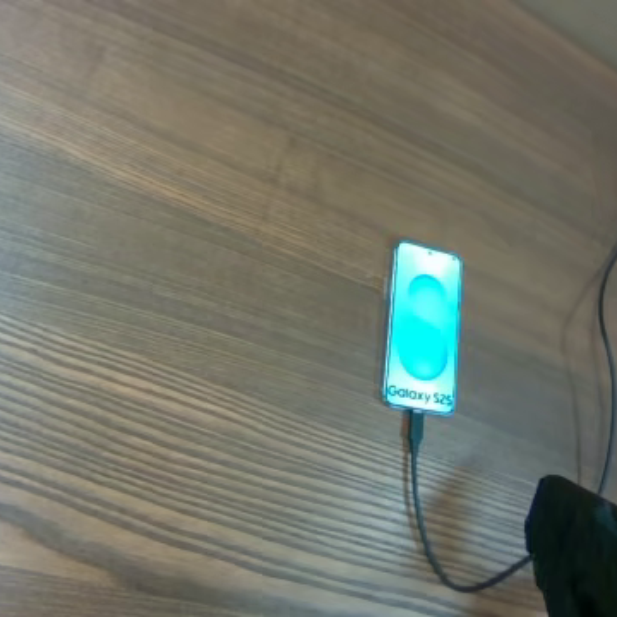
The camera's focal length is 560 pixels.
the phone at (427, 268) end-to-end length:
5.6 inches.
